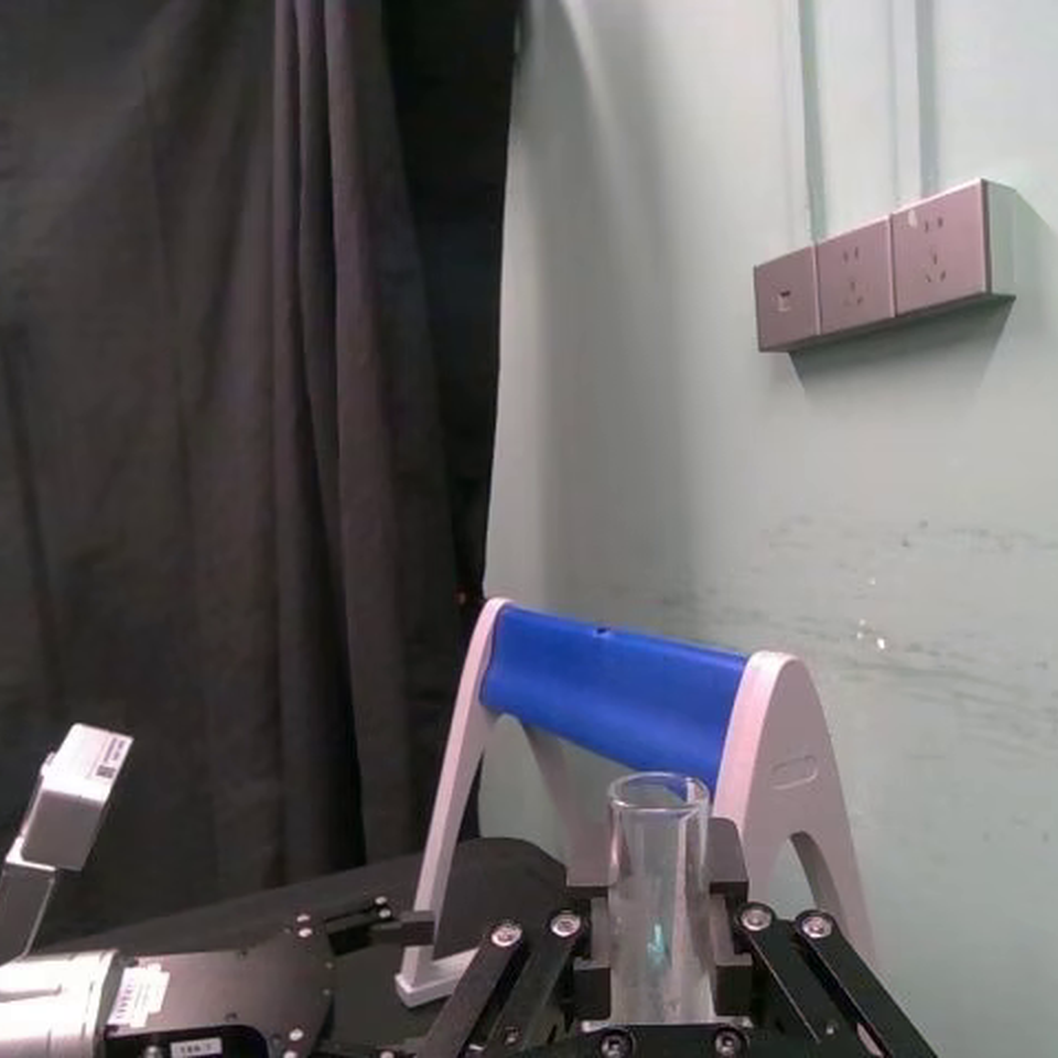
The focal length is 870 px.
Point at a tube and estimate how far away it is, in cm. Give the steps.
Pixel: (673, 891)
Edges: (609, 899), (708, 897)
Size in pixels = √((708 − 609)² + (899 − 897)²) = 99 px
Real size ≈ 1.7 cm
Distance = focal length × real size / size in pixels = 870 × 1.7 / 99 = 14.9 cm
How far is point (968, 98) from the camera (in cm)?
70.2
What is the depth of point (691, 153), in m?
1.01
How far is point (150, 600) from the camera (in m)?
1.15
